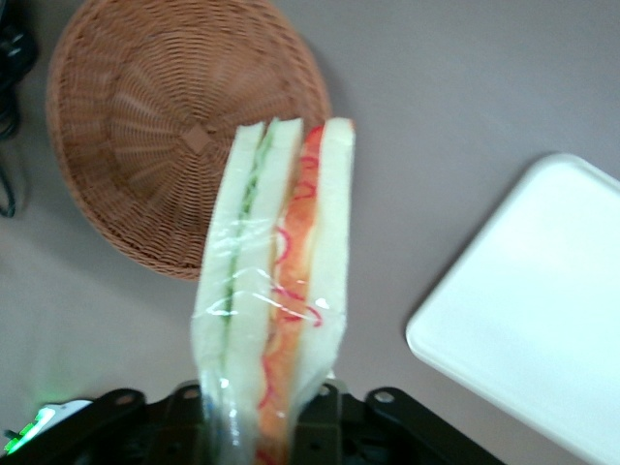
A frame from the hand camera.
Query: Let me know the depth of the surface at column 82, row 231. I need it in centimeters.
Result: ~48.3 centimeters
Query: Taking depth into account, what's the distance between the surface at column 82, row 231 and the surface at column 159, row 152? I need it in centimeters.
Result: ~16.7 centimeters
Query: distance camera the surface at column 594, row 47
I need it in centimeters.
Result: ~33.0 centimeters
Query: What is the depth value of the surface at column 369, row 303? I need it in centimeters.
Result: ~44.5 centimeters
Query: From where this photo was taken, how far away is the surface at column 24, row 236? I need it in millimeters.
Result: ~501 millimeters
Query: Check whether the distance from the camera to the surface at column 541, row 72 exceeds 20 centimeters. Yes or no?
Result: yes
